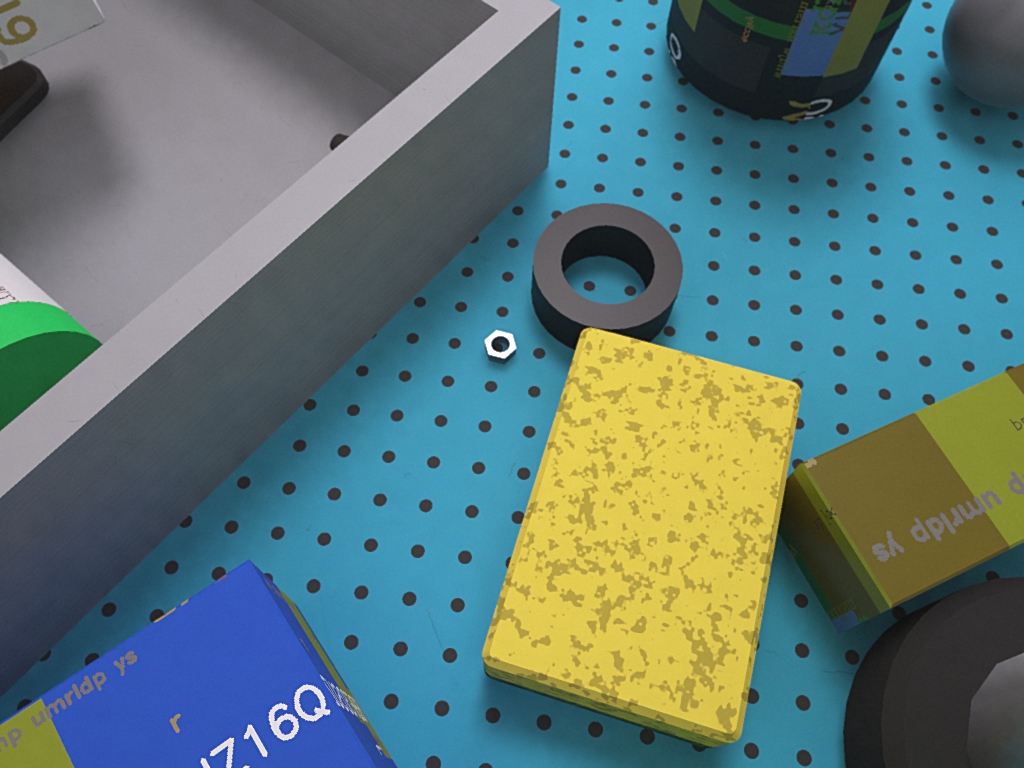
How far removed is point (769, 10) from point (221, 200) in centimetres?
20.8

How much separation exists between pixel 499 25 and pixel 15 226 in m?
0.193

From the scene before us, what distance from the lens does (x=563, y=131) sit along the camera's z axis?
13.53 inches

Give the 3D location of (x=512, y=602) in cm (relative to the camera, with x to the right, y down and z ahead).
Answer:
(0.0, 5.9, 23.4)

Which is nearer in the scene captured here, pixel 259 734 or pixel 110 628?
pixel 259 734

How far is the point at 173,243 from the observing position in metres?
0.315

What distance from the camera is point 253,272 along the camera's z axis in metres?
0.225

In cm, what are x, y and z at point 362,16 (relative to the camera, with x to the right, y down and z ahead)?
(-5.6, -13.6, 32.1)

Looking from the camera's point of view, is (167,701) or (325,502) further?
(325,502)

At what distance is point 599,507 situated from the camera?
24.6 centimetres

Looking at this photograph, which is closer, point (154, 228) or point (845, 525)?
point (845, 525)

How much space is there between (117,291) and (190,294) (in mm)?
102

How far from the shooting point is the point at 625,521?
9.63 inches

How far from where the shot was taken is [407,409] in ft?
0.953

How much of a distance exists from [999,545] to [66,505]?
244 mm

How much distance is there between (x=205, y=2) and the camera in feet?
1.207

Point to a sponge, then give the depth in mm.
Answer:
[648,540], 242 mm

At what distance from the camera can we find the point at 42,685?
25.1 centimetres
